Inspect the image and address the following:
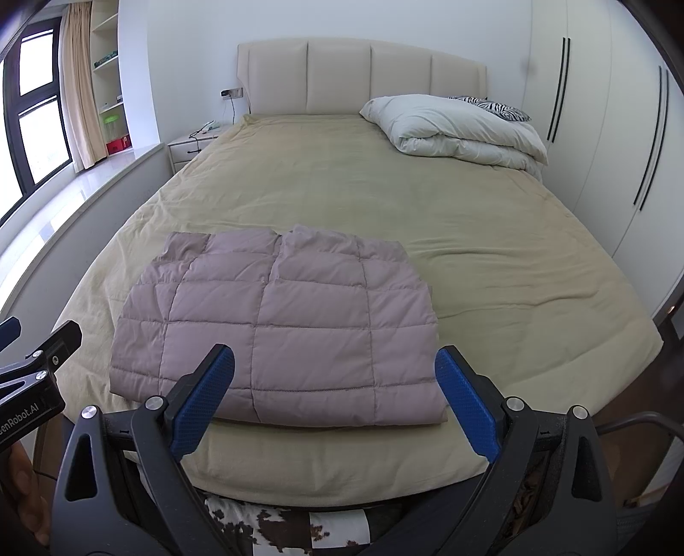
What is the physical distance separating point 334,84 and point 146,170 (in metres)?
1.448

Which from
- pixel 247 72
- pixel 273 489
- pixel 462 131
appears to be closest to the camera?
pixel 273 489

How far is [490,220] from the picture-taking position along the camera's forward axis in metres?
0.743

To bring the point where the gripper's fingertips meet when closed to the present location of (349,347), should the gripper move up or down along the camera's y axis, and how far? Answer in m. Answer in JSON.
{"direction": "down", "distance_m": 0.048}

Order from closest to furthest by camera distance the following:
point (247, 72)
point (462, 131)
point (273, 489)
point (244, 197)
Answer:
1. point (273, 489)
2. point (244, 197)
3. point (462, 131)
4. point (247, 72)

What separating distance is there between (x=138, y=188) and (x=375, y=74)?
70.63 inches

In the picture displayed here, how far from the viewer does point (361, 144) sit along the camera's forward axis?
116.1 centimetres

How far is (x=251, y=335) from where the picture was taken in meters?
0.307

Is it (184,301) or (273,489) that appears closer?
(273,489)

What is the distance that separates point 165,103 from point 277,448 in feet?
7.572

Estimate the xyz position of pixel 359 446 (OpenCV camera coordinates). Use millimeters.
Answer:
(28, 218, 293)

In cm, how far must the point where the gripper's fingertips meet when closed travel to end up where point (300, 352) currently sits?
18.4

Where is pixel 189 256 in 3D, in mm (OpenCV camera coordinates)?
(-253, -35, 406)

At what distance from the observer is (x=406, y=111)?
1043 mm

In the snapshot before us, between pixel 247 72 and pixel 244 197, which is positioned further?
pixel 247 72

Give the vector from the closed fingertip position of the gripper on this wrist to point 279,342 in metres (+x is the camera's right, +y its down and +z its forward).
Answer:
(-0.070, 0.041, 0.176)

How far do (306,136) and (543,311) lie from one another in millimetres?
1277

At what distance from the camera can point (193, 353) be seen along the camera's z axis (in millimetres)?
282

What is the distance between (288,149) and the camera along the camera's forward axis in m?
1.075

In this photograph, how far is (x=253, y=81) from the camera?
1.461 metres

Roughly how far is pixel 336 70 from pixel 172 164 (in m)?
1.391

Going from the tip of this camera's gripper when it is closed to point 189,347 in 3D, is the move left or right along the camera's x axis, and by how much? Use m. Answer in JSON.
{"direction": "left", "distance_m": 0.185}

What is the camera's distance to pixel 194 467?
0.795 ft

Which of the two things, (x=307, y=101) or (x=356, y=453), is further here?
(x=307, y=101)

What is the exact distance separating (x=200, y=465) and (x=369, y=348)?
10.92 inches

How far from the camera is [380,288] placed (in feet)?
1.239

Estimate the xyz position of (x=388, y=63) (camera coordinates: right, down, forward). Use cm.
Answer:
(35.0, -146.9, 136.5)
